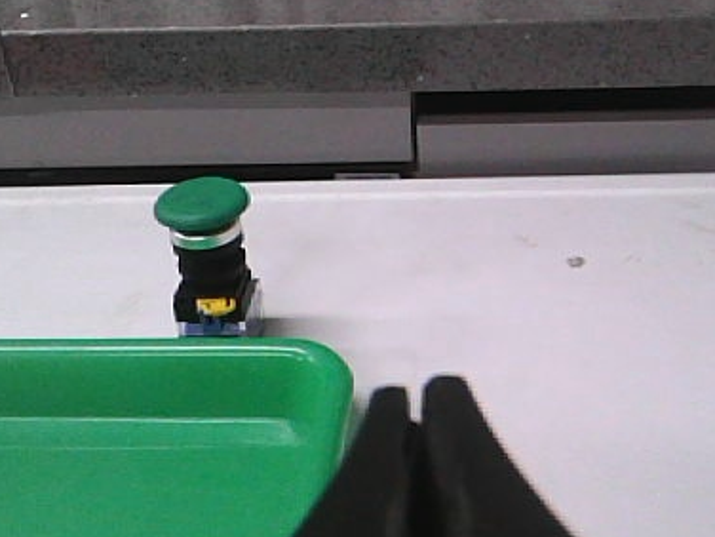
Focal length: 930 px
the green button lateral side vs the fingertips:
Left.
the green tray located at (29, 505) from gripper fingertips:
28 cm.
the green button approach depth from the jaw tips:
25 cm.
